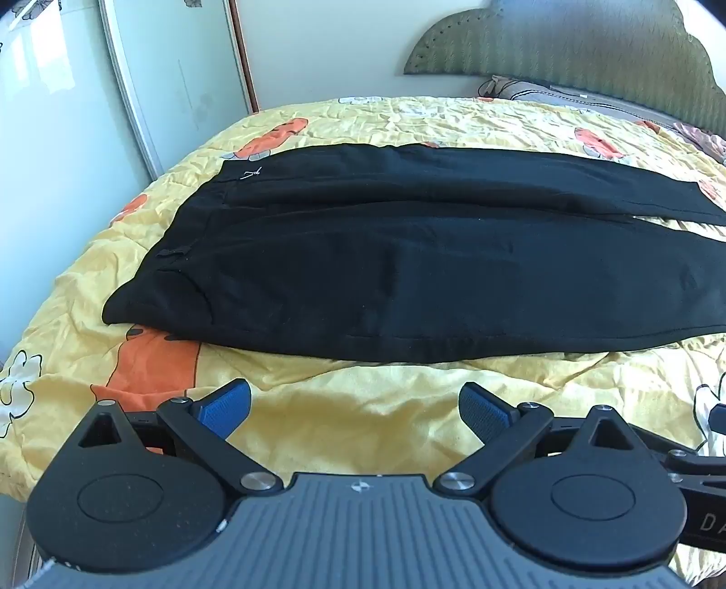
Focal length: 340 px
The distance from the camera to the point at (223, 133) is 24.9 in.
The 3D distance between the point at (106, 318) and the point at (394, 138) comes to 18.2 in.
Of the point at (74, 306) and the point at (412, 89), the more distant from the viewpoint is the point at (412, 89).
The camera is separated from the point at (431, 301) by 9.1 in.
